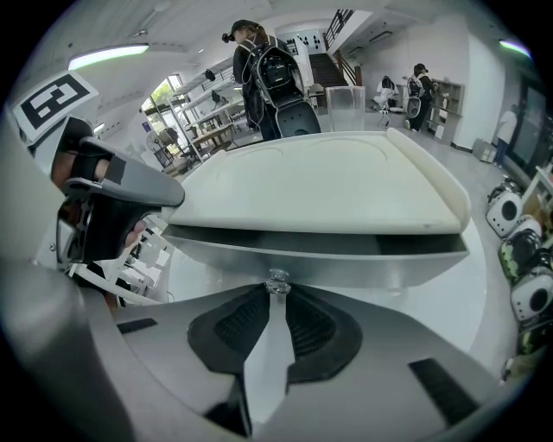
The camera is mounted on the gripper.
Input: How far is point column 157, row 198 from point column 390, row 185? Use cm.
Output: 19.6
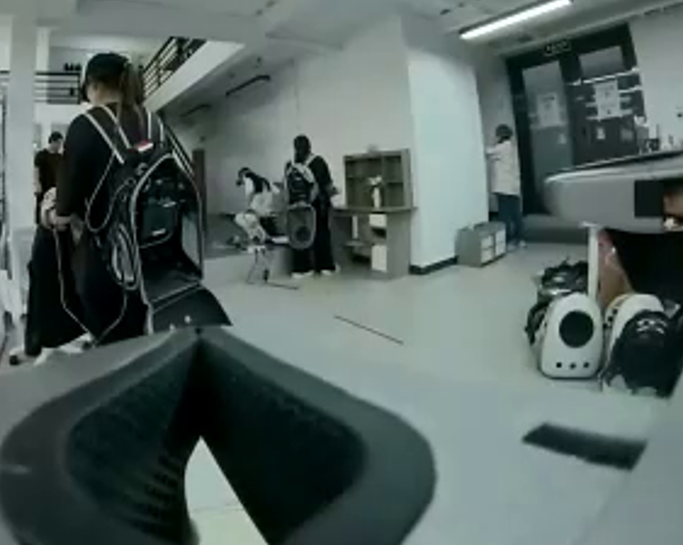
Input: How far is point column 249, row 86 from point column 241, row 283? Use cm.
Output: 319.7
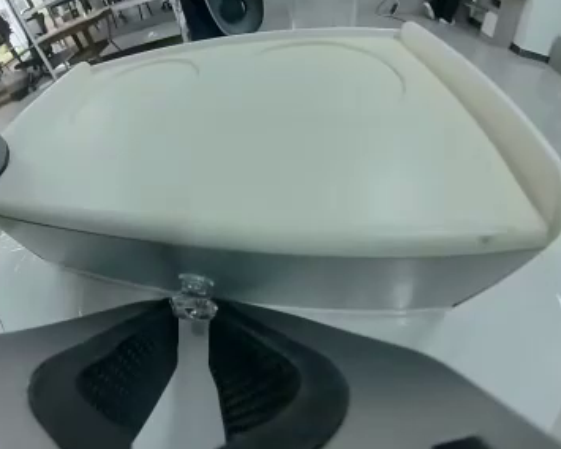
Input: How far is point column 324, row 98 from point column 75, row 169? Use cm.
Output: 12.1
